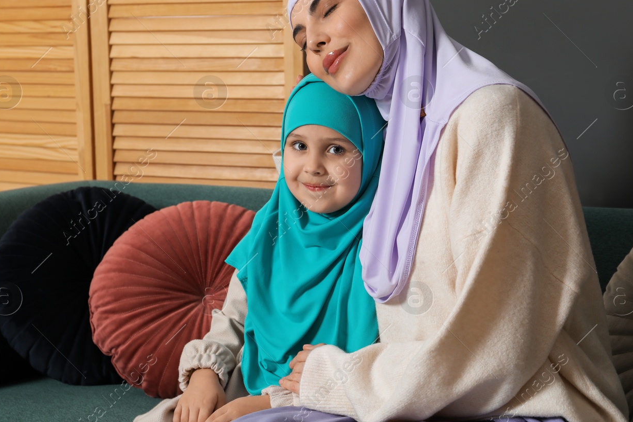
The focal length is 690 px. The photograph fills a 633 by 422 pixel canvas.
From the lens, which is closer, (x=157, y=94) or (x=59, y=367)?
(x=59, y=367)

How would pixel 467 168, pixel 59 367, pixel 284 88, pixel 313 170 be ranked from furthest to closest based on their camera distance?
pixel 284 88 > pixel 59 367 > pixel 313 170 > pixel 467 168

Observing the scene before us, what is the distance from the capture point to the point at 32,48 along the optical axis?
2.69 metres

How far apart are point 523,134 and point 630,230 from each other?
76 cm

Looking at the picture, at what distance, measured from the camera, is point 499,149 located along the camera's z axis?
1.08m

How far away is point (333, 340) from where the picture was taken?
131cm

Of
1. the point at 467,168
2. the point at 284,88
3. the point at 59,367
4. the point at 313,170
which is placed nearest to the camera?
the point at 467,168

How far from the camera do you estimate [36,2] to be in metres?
2.64

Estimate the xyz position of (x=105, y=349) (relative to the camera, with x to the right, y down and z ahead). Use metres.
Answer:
(-0.54, 0.36, 1.78)

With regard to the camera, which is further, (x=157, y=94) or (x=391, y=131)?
(x=157, y=94)

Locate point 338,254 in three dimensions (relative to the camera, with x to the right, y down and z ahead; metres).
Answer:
(0.04, 0.08, 1.34)

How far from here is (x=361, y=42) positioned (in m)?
1.22

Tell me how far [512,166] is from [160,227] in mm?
1072

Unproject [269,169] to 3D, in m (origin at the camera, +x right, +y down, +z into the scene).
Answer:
(-0.17, -0.15, 2.41)

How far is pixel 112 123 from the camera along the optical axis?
261cm

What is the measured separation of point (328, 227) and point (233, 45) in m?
1.23

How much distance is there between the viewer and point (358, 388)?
1.12 metres

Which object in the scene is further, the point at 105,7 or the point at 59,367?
the point at 105,7

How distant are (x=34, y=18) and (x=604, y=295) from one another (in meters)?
2.26

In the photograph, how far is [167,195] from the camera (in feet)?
7.34

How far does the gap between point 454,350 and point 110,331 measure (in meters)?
1.02

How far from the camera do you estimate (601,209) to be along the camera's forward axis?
1.74m

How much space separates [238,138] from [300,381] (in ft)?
4.47
